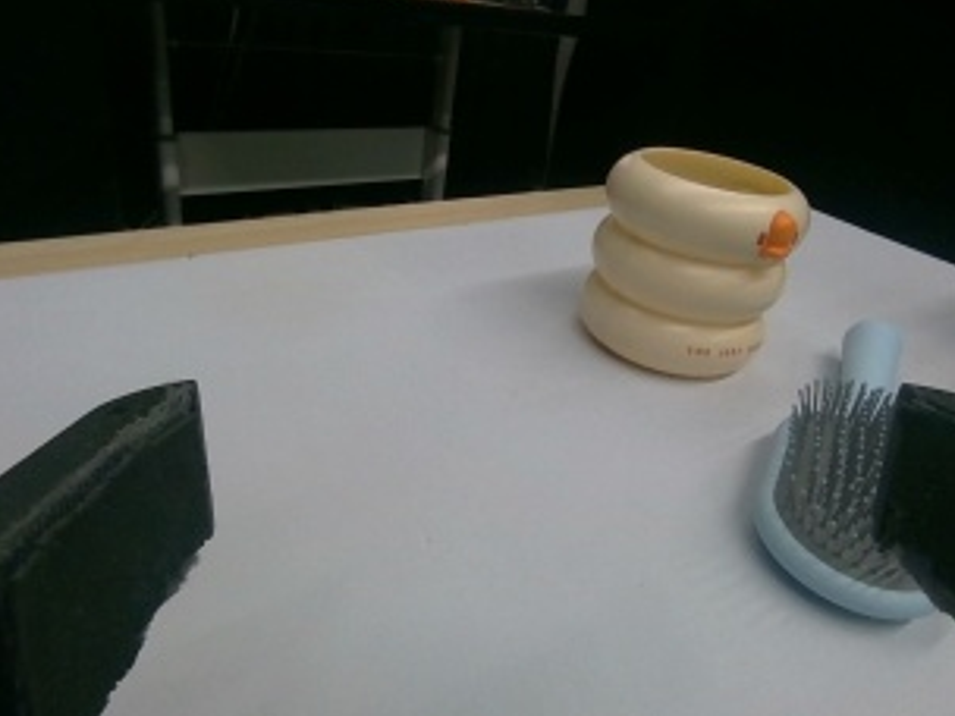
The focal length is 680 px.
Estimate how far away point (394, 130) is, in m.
1.855
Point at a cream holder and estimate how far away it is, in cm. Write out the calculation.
Pixel: (692, 265)
Opposite edges: (595, 240), (784, 288)
Size in the image = √((784 - 595)² + (288 - 240)²) = 195 px
Actual size ≈ 9.8 cm
Depth = focal length × actual size / size in the image = 680 × 9.8 / 195 = 34.2 cm
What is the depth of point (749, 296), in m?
0.333
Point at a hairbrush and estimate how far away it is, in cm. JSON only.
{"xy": [827, 504], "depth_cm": 24.5}
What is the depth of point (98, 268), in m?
0.374
